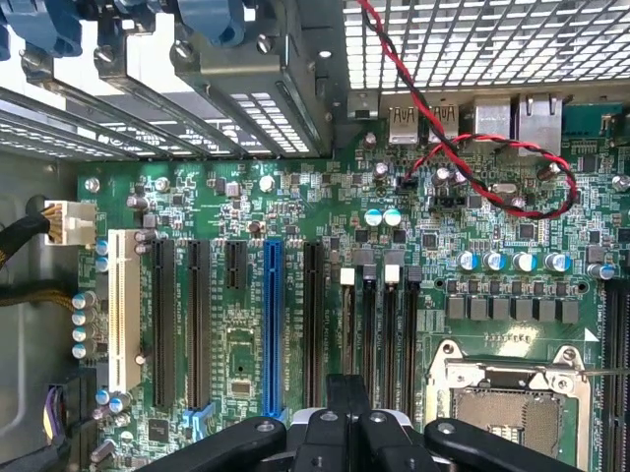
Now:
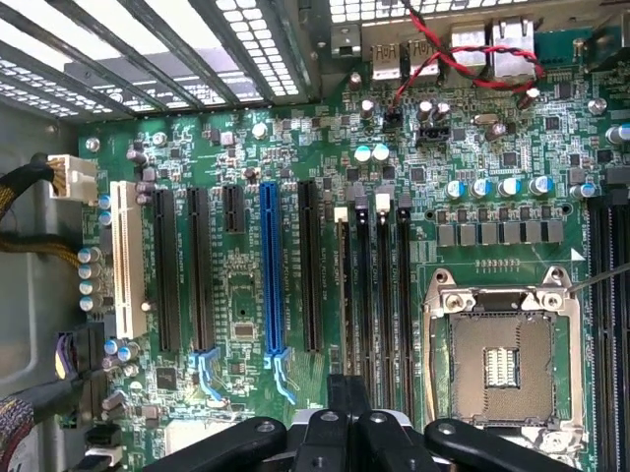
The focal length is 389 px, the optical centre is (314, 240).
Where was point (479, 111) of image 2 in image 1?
[498, 179]
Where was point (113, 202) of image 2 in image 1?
[111, 250]
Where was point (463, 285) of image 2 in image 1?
[470, 359]
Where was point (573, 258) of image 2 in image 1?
[586, 338]
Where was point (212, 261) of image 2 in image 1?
[211, 314]
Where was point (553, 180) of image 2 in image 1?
[571, 257]
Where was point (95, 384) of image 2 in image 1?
[85, 435]
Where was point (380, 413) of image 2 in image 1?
on the gripper
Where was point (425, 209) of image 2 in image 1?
[435, 278]
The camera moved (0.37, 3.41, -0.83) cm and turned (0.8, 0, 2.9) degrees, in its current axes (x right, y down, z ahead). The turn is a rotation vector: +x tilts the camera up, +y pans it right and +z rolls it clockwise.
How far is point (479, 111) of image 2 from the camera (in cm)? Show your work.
In image 1: (498, 179)
Lens distortion: small
Without the rotation = (498, 179) rotated by (-0.8, 0, -2.9) degrees = (494, 175)
Parallax in y = 175 − 111 = 64 px
Pixels from centre = 175 − 240 = -65 px
Depth = (focal length × move down − pixels from centre × move ahead) ÷ parallax = (389 × 3.41 − (-65) × (-0.83)) ÷ 64 = (1326.49 − 53.95) ÷ 64 = 1272.54 ÷ 64 = 19.9 cm
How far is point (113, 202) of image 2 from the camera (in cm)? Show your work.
In image 1: (111, 250)
Lens distortion: small
Without the rotation = (111, 250) rotated by (-0.8, 0, -2.9) degrees = (112, 266)
Parallax in y = 266 − 202 = 64 px
Pixels from centre = 266 − 240 = 26 px
Depth = (focal length × move down − pixels from centre × move ahead) ÷ parallax = (389 × 3.41 − 26 × (-0.83)) ÷ 64 = (1326.49 − (-21.58)) ÷ 64 = 1348.07 ÷ 64 = 21.1 cm
